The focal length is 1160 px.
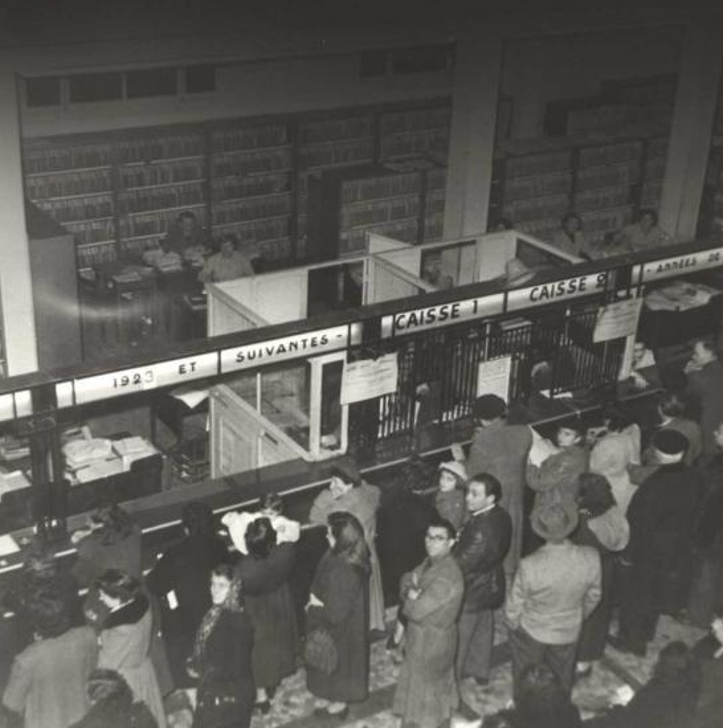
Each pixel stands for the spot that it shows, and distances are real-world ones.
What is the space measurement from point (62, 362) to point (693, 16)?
7.29 metres

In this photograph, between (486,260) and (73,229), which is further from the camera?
(73,229)

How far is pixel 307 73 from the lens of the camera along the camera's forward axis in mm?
13584

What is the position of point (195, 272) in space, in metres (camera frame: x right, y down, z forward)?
(-1.73, -0.96, 12.07)

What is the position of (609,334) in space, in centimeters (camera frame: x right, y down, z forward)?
(185, -22, 860)

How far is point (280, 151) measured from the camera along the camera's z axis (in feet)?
44.9

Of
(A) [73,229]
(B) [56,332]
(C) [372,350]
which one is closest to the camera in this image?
(C) [372,350]

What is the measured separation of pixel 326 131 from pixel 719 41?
4.58 m

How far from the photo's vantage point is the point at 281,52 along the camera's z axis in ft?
31.2

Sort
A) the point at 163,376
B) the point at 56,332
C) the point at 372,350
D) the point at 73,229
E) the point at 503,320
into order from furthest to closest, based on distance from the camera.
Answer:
the point at 73,229 > the point at 56,332 > the point at 503,320 > the point at 372,350 > the point at 163,376

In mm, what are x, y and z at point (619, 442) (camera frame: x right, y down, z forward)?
(1553, 475, 6981)

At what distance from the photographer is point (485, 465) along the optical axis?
7.07 metres

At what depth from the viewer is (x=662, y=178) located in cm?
1464

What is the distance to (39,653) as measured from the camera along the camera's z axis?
206 inches

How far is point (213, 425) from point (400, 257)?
2494 mm

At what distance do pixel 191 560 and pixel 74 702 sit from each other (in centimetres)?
92

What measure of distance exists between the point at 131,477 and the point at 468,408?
244 centimetres

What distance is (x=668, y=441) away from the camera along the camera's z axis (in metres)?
6.60

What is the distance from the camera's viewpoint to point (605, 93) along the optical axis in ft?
50.8

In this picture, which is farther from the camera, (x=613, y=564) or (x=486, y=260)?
(x=486, y=260)

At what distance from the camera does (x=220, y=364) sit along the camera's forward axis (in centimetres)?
655

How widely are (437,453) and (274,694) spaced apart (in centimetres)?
219

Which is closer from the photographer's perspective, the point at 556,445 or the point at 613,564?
the point at 613,564
